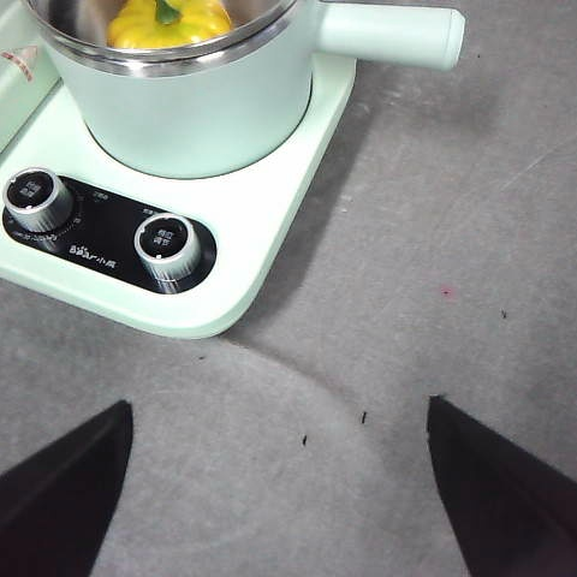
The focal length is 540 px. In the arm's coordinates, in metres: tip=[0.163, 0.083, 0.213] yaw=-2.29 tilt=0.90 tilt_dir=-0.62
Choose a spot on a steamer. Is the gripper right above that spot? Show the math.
Steamer: pixel (197, 114)
Going straight down, the gripper lands at: (316, 524)
Error right in the image ≈ -0.053 m
Error up in the image ≈ 0.186 m
Image right, in the arm's axes = (cos(yaw), sin(yaw)) = (cos(-2.29), sin(-2.29)) = (-0.659, -0.752)
Image up, in the arm's axes = (-sin(yaw), cos(yaw)) = (0.752, -0.659)
Move = error right * image right + error up * image up = -0.053 * (-0.659, -0.752) + 0.186 * (0.752, -0.659) = (0.175, -0.083) m
Target = tip + move = (0.163, 0.083) + (0.175, -0.083) = (0.338, 0.000) m
Distance to move = sqrt(0.175^2 + (-0.083)^2) = 0.194 m
Lined up (within 0.02 m)? 0.194 >= 0.02, so no
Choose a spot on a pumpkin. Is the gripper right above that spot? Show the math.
Pumpkin: pixel (171, 22)
Going straight down, the gripper lands at: (316, 524)
Error right in the image ≈ -0.074 m
Error up in the image ≈ 0.257 m
Image right, in the arm's axes = (cos(yaw), sin(yaw)) = (cos(-2.29), sin(-2.29)) = (-0.659, -0.752)
Image up, in the arm's axes = (-sin(yaw), cos(yaw)) = (0.752, -0.659)
Move = error right * image right + error up * image up = -0.074 * (-0.659, -0.752) + 0.257 * (0.752, -0.659) = (0.242, -0.114) m
Target = tip + move = (0.163, 0.083) + (0.242, -0.114) = (0.405, -0.031) m
Distance to move = sqrt(0.242^2 + (-0.114)^2) = 0.268 m
Lined up (within 0.02 m)? 0.268 >= 0.02, so no
